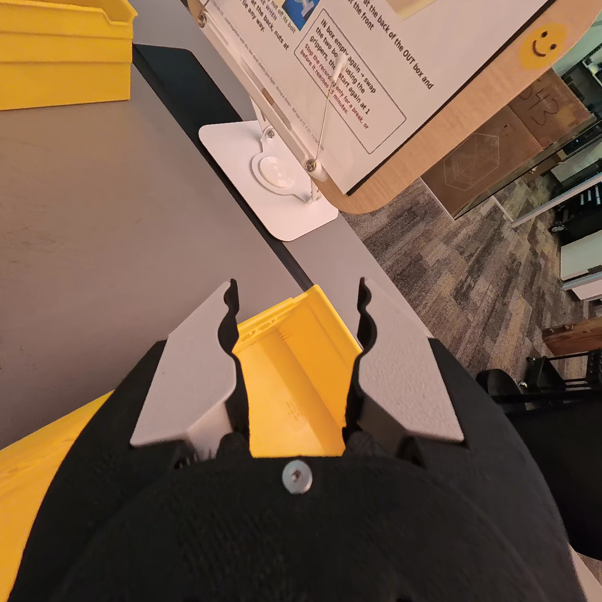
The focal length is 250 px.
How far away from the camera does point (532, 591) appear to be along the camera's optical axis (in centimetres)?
3.8

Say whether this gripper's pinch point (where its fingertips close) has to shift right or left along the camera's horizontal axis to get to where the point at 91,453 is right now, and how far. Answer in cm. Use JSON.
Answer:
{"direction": "left", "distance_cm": 4.7}

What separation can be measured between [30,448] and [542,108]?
2.69 m

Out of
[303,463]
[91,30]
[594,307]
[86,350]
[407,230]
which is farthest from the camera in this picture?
[594,307]

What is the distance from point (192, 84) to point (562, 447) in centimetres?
100.4

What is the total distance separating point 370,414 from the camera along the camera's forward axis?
0.227 ft

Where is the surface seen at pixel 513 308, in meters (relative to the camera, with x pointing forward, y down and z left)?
(2.231, 0.068, -1.877)

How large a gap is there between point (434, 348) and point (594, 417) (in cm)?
69.4

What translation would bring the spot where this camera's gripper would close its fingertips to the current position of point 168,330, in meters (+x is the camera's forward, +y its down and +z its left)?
(0.118, 0.045, 0.141)

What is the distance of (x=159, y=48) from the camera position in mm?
416

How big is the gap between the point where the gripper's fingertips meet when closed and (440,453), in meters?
0.11

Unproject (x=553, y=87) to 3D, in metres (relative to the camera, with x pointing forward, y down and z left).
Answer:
(1.605, -1.358, -1.605)

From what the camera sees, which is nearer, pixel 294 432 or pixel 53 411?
pixel 53 411

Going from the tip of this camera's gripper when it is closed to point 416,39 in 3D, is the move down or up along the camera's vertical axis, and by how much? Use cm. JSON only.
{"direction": "up", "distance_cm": 19.8}

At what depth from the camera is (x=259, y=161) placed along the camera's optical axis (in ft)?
1.36

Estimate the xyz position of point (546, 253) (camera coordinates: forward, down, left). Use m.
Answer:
(3.237, -0.609, -3.153)

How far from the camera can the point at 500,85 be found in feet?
0.63

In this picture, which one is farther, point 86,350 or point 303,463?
point 86,350

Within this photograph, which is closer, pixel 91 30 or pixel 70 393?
pixel 70 393

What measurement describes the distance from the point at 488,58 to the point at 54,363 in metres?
0.43

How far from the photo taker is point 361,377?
7.6cm

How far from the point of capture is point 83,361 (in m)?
0.23

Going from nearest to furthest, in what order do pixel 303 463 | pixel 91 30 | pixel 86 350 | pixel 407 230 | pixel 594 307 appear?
pixel 303 463 → pixel 86 350 → pixel 91 30 → pixel 407 230 → pixel 594 307

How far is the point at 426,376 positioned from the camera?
0.250 ft

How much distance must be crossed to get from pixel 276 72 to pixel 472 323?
6.845ft

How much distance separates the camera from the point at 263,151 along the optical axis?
42.9 cm

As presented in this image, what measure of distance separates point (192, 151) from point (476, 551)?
460 mm
